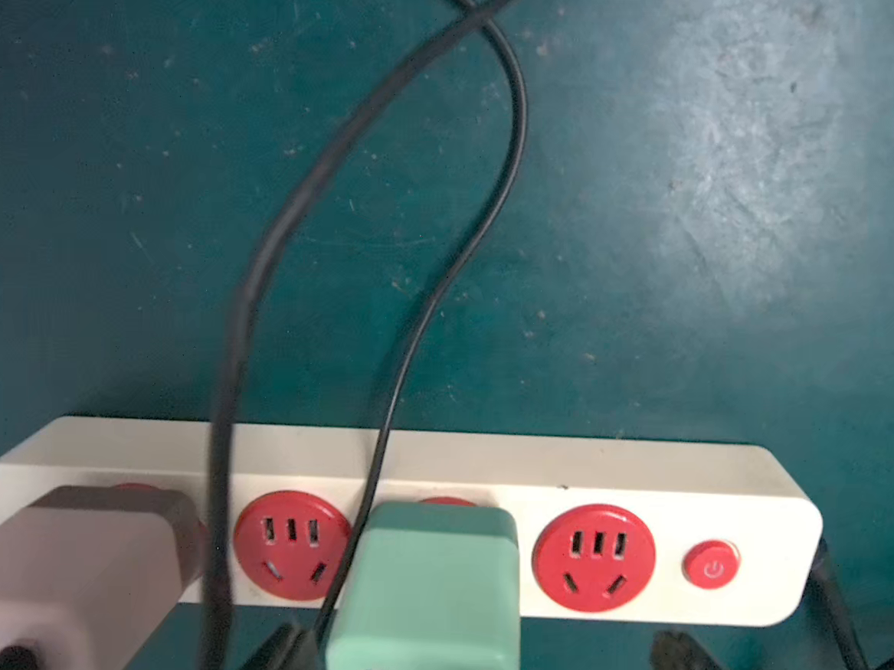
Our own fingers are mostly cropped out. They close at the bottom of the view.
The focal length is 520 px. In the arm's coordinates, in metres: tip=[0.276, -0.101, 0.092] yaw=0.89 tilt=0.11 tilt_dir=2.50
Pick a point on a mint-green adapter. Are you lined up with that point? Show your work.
Mint-green adapter: pixel (426, 604)
Going straight down, the gripper lands at: (487, 609)
Gap right in the image ≈ -0.013 m
Gap up in the image ≈ -0.001 m
Image right, in the arm's axes = (cos(yaw), sin(yaw)) = (cos(0.89), sin(0.89)) = (0.629, 0.777)
Image up, in the arm's axes = (-sin(yaw), cos(yaw)) = (-0.777, 0.629)
Move = gap right · image right + gap up · image up = -0.013 · (0.629, 0.777) + (-0.001) · (-0.777, 0.629) = (-0.007, -0.011) m
Target = tip + move = (0.276, -0.101) + (-0.007, -0.011) = (0.269, -0.112) m
Distance to move = √((-0.007)² + (-0.011)²) = 0.013 m
Lined up (within 0.02 m)? 0.013 < 0.02, so yes
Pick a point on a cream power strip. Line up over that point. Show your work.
Cream power strip: pixel (635, 478)
Going straight down, the gripper lands at: (487, 609)
Gap right in the image ≈ 0.044 m
Gap up in the image ≈ -0.002 m
Image right, in the arm's axes = (cos(yaw), sin(yaw)) = (cos(0.89), sin(0.89)) = (0.629, 0.777)
Image up, in the arm's axes = (-sin(yaw), cos(yaw)) = (-0.777, 0.629)
Move = gap right · image right + gap up · image up = 0.044 · (0.629, 0.777) + (-0.002) · (-0.777, 0.629) = (0.029, 0.033) m
Target = tip + move = (0.276, -0.101) + (0.029, 0.033) = (0.305, -0.068) m
Distance to move = √(0.029² + 0.033²) = 0.044 m
Already lined up (within 0.02 m)? 0.044 ≥ 0.02, so no
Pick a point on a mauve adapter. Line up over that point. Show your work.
Mauve adapter: pixel (51, 596)
Going straight down, the gripper lands at: (487, 609)
Gap right in the image ≈ -0.089 m
Gap up in the image ≈ 0.003 m
Image right, in the arm's axes = (cos(yaw), sin(yaw)) = (cos(0.89), sin(0.89)) = (0.629, 0.777)
Image up, in the arm's axes = (-sin(yaw), cos(yaw)) = (-0.777, 0.629)
Move = gap right · image right + gap up · image up = -0.089 · (0.629, 0.777) + 0.003 · (-0.777, 0.629) = (-0.058, -0.067) m
Target = tip + move = (0.276, -0.101) + (-0.058, -0.067) = (0.218, -0.168) m
Distance to move = √((-0.058)² + (-0.067)²) = 0.089 m
Already lined up (within 0.02 m)? 0.089 ≥ 0.02, so no
